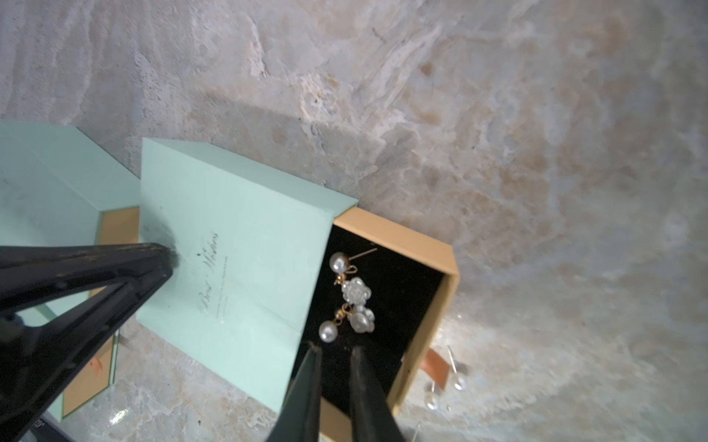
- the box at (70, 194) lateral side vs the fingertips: left
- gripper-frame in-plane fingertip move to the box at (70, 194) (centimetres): left 14, up 4
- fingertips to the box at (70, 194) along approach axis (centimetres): 6
